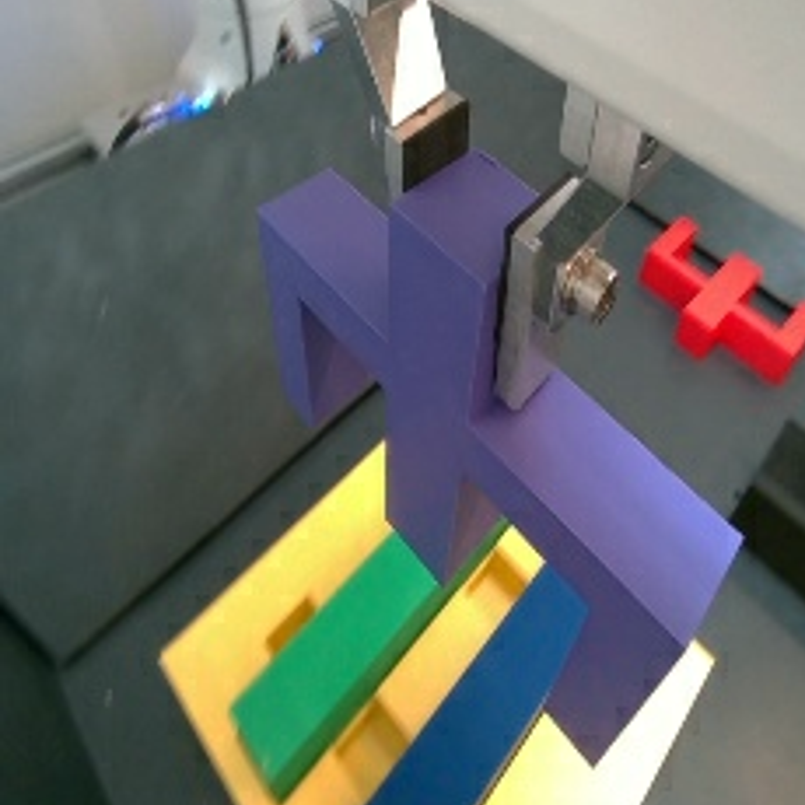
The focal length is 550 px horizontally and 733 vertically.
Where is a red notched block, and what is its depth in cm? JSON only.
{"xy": [715, 306], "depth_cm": 51.5}
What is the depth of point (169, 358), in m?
0.391
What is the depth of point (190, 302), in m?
0.399
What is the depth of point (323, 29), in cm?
90.0
